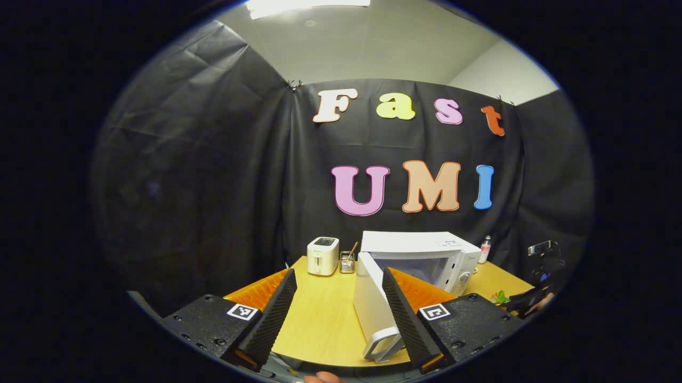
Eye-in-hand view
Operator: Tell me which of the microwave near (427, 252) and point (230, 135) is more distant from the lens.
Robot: Point (230, 135).
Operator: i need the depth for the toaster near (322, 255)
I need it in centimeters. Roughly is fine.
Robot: 65 centimeters.
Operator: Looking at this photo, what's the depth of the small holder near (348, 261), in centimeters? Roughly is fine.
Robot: 72 centimeters.
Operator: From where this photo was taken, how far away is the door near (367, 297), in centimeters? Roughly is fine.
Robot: 31 centimeters.
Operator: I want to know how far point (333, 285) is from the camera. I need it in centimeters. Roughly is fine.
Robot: 59 centimeters.
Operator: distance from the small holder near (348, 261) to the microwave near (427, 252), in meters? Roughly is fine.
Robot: 0.41 meters.
